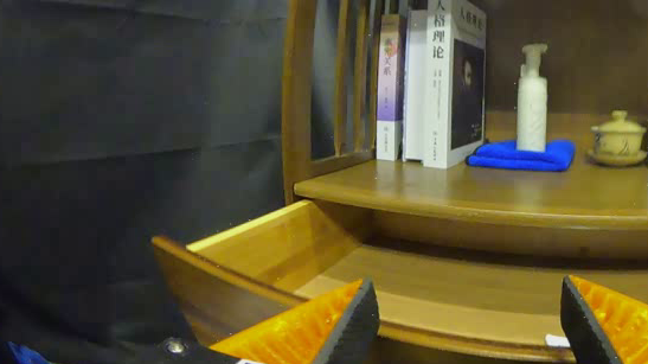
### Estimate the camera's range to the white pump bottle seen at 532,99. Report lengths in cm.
It's roughly 46.4cm from the lens.

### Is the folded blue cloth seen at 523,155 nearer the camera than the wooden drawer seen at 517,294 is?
no

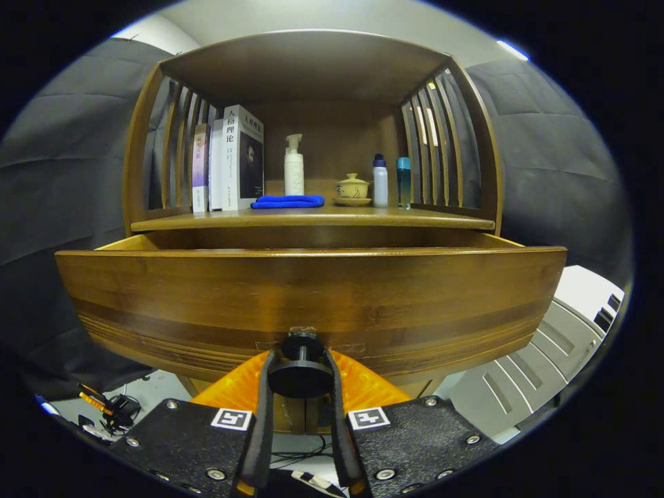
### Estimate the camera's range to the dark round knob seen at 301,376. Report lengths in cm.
It's roughly 9.4cm from the lens.

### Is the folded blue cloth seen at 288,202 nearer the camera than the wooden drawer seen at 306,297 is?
no

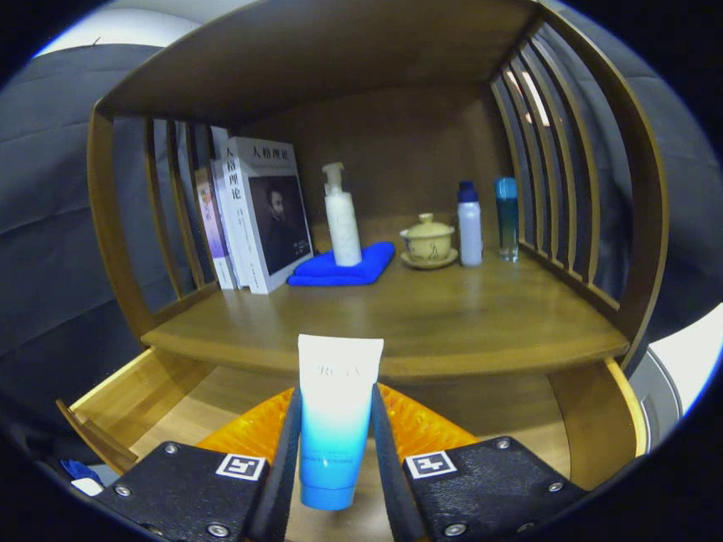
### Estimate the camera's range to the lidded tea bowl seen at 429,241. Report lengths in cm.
It's roughly 36.9cm from the lens.

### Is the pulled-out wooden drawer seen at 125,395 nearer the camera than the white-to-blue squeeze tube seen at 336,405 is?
no

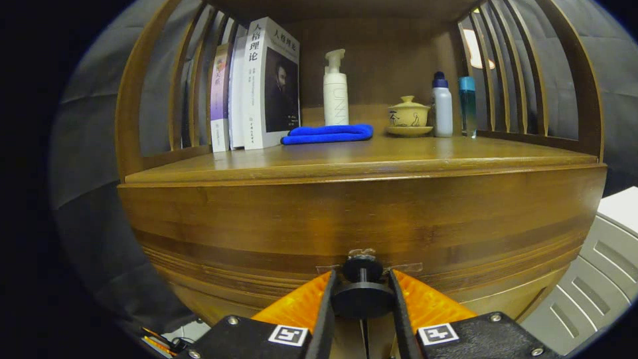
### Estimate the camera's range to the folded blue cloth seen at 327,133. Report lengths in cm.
It's roughly 31.8cm from the lens.

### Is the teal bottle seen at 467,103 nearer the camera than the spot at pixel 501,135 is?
no

